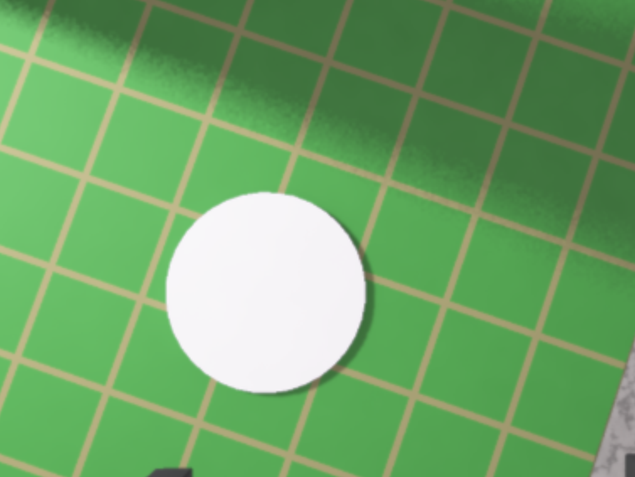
The coaster at (265,292) appears at a camera distance of 0.342 m.
The spot at (551,287) is at a depth of 0.334 m.
The estimated depth of the spot at (53,439) from the camera is 0.351 m.
From where the picture was taken, the spot at (46,203) is about 0.358 m away.
The estimated distance from the spot at (551,287) to the coaster at (265,292) is 0.147 m.
